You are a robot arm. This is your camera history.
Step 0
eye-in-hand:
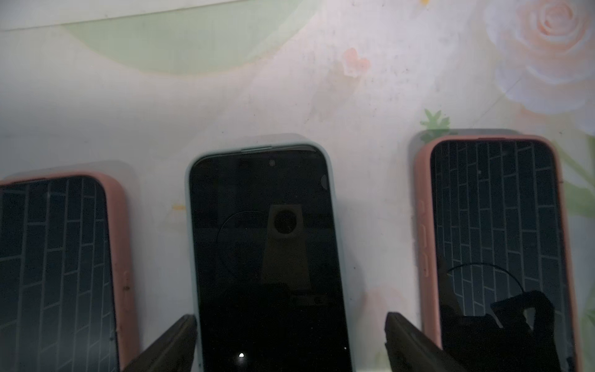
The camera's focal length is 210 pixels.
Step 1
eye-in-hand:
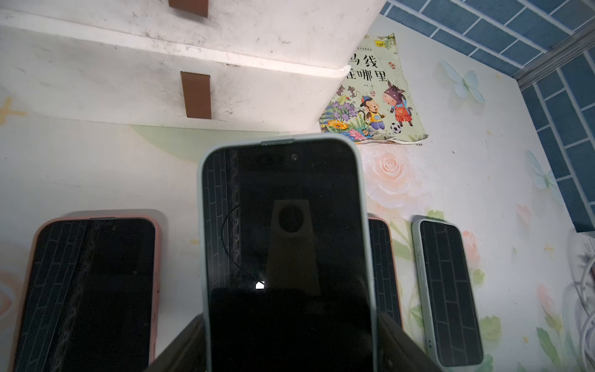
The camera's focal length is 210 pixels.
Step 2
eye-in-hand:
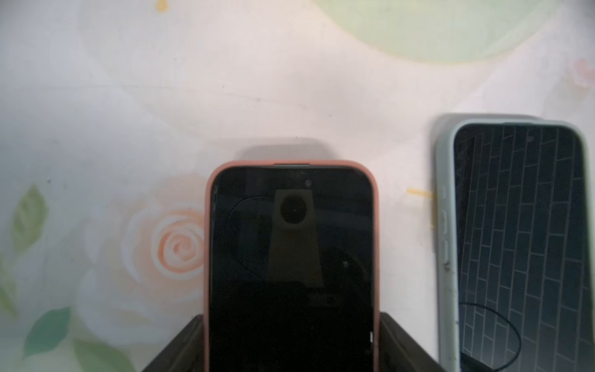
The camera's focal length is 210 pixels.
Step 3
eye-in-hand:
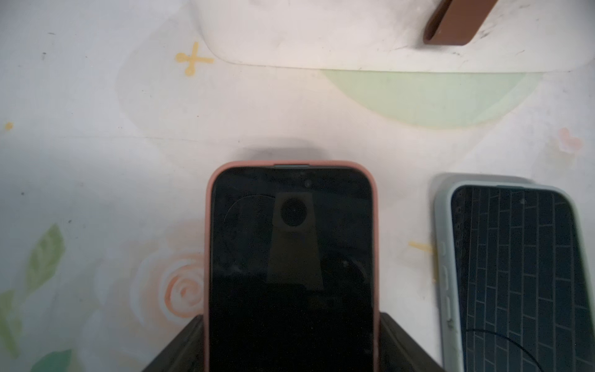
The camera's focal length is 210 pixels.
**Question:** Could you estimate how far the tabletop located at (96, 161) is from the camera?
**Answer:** Looks like 0.118 metres.

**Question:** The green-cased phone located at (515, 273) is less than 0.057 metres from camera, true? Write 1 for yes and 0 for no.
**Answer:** 0

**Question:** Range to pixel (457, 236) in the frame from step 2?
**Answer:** Looks like 0.105 metres.

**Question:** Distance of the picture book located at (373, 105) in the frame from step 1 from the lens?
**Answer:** Approximately 0.300 metres.

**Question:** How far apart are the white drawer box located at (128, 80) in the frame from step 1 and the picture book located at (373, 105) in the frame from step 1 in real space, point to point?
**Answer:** I get 0.284 metres.

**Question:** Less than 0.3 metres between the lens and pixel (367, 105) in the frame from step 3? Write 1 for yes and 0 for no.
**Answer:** 1

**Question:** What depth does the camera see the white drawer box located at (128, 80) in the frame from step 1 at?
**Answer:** 0.150 metres, roughly.

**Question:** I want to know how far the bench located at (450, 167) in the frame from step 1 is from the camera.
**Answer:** The camera is 0.325 metres from the bench located at (450, 167) in the frame from step 1.

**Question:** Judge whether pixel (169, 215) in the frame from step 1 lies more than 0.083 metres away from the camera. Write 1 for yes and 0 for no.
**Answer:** 1

